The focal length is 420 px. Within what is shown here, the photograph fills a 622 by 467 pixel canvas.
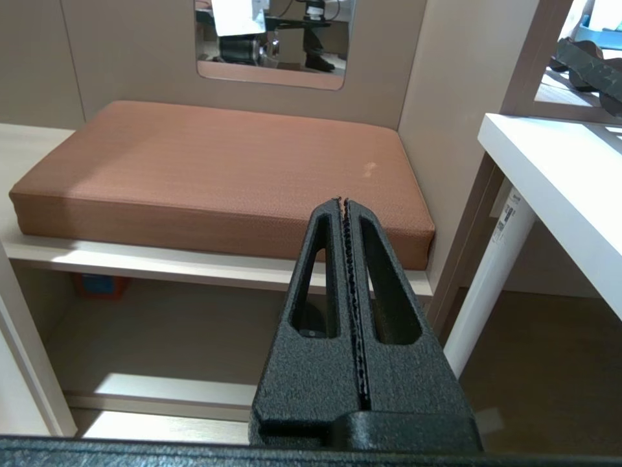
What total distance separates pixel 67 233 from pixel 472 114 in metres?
0.645

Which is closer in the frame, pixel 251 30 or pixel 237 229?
pixel 237 229

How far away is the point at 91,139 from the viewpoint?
2.571ft

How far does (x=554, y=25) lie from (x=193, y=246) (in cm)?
55.7

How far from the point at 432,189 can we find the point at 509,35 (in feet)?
0.915

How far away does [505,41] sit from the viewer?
490mm

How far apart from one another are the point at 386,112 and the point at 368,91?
68mm

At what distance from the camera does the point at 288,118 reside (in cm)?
98.4

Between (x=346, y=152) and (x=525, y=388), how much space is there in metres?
0.737

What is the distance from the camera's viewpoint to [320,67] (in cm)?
95.6

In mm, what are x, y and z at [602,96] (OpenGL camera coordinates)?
(334, 157, -486)

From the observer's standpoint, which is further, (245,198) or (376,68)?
(376,68)

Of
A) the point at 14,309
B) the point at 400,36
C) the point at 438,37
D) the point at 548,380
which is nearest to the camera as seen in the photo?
the point at 14,309

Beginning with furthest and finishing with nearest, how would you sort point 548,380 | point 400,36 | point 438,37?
1. point 548,380
2. point 400,36
3. point 438,37

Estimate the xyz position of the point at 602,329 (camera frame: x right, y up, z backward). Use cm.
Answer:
(84.6, -28.0, -122.5)

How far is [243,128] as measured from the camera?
909 millimetres

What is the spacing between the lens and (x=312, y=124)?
968mm

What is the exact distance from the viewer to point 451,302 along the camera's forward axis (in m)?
0.665

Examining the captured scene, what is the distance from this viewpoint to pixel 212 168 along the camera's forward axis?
742mm

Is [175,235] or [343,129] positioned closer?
[175,235]

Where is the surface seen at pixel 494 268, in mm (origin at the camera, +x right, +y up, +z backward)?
(230, -44, -532)

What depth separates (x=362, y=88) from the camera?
38.34 inches

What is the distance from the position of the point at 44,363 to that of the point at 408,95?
90.3 cm
